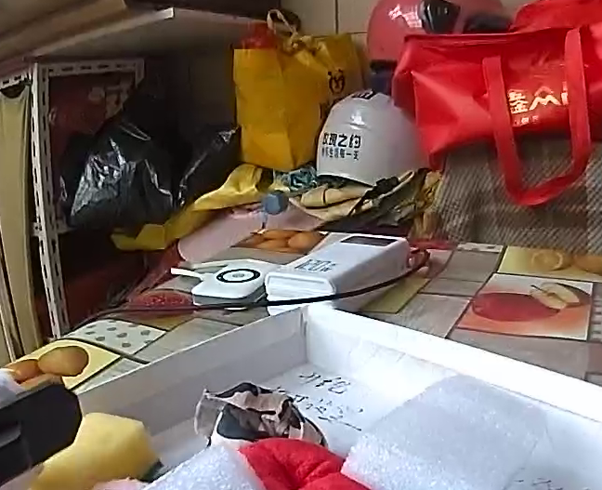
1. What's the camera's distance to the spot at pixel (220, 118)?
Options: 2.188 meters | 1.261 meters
1.261 meters
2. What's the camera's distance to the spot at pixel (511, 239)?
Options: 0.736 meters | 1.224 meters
0.736 meters
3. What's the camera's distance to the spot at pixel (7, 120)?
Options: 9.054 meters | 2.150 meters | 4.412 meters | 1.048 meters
1.048 meters
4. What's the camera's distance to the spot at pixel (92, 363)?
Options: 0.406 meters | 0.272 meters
0.406 meters
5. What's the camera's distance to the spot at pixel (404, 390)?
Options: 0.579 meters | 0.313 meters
0.313 meters
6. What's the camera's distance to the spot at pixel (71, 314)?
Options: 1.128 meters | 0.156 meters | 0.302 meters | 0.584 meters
1.128 meters
